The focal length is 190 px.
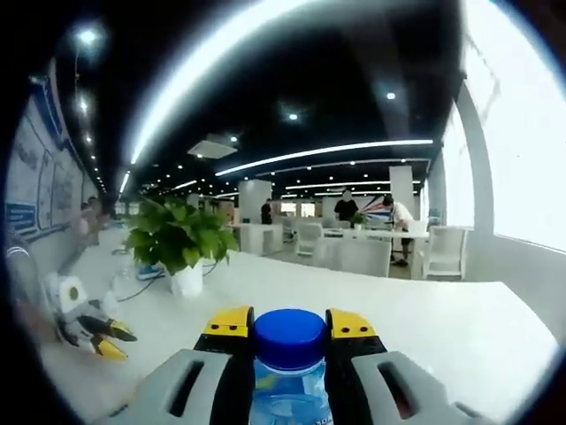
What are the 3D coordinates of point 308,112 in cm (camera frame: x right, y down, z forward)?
(27.9, -173.0, 268.4)

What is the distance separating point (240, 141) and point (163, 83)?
214.0 centimetres

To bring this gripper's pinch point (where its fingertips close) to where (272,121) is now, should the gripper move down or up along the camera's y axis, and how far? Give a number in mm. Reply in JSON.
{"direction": "up", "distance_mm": 1763}

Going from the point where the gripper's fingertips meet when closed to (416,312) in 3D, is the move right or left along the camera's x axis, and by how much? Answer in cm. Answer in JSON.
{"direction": "right", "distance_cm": 36.6}

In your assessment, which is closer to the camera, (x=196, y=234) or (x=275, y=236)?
(x=196, y=234)

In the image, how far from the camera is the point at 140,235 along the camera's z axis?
38.8cm

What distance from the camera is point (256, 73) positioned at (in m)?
1.824

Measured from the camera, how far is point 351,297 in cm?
59.3

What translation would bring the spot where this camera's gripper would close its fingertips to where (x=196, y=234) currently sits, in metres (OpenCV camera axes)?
(-0.273, -0.012, 0.346)

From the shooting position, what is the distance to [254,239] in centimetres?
414.0

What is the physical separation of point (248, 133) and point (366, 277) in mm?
3418

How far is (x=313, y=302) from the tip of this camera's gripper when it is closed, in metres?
0.487

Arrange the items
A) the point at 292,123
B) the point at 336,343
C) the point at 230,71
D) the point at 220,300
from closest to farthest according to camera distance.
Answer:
the point at 336,343, the point at 220,300, the point at 230,71, the point at 292,123

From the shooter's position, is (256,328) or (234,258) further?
(234,258)

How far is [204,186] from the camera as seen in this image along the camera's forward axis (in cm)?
506.9

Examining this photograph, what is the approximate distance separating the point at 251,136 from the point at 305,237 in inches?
89.25

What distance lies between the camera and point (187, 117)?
100.78 inches

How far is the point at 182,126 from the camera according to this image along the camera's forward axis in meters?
2.773

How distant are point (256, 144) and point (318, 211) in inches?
99.73

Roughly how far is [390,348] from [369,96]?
291.2cm

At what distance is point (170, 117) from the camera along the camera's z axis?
7.999 feet

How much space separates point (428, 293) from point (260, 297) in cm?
62.4

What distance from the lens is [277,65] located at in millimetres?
1704

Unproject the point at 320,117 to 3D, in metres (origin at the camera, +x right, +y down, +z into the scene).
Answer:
(0.497, -1.705, 2.800)

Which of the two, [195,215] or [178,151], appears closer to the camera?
[195,215]

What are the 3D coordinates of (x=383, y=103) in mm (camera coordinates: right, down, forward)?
(1408, -1762, 2206)

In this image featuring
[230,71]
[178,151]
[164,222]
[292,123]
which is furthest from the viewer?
[178,151]
